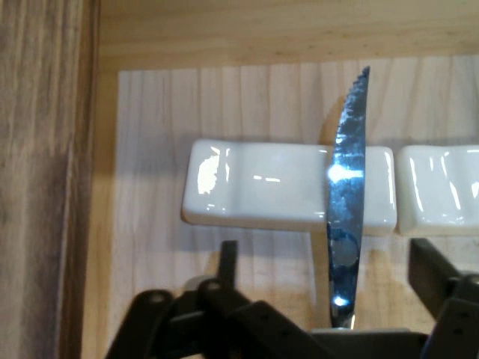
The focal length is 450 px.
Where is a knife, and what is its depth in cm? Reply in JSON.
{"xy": [346, 217], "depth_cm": 22.0}
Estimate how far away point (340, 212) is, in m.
0.221
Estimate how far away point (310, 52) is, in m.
0.249
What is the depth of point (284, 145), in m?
0.233
